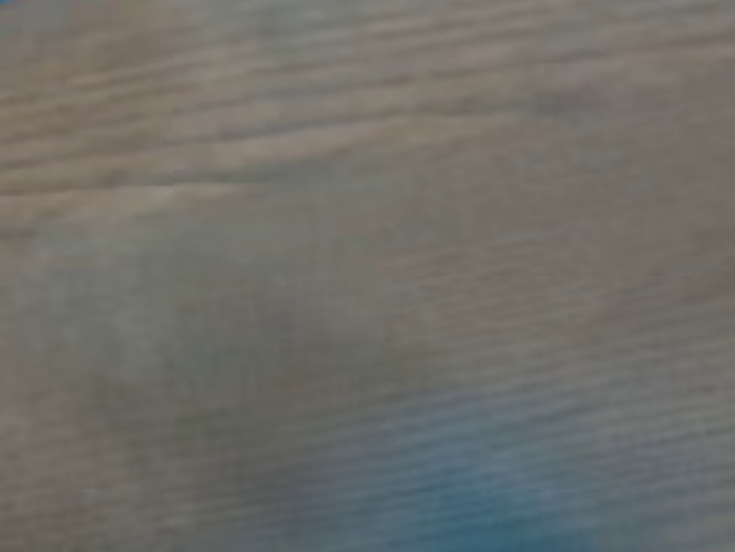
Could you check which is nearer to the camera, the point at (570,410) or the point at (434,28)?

the point at (570,410)

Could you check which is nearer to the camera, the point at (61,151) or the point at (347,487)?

the point at (347,487)

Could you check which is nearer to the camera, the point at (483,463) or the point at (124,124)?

the point at (483,463)

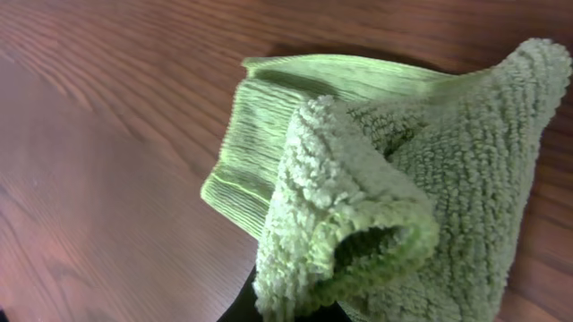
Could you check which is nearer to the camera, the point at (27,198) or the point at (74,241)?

the point at (74,241)

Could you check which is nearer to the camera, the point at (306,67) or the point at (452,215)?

the point at (452,215)

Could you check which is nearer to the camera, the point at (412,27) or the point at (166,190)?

the point at (412,27)

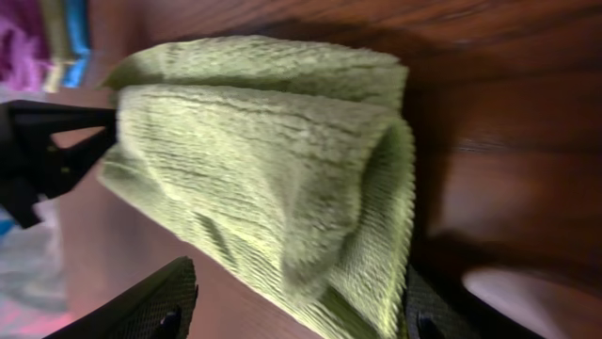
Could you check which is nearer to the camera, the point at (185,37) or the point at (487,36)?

the point at (487,36)

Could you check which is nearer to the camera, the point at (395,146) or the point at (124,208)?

the point at (395,146)

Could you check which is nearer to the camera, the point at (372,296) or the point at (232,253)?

the point at (372,296)

